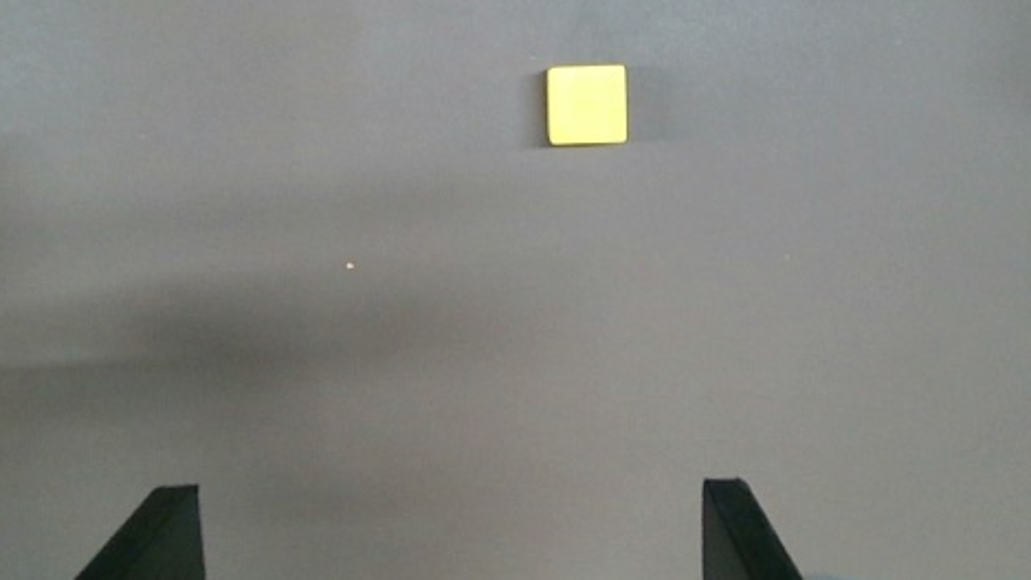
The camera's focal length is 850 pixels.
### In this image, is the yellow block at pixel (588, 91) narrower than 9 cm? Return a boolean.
true

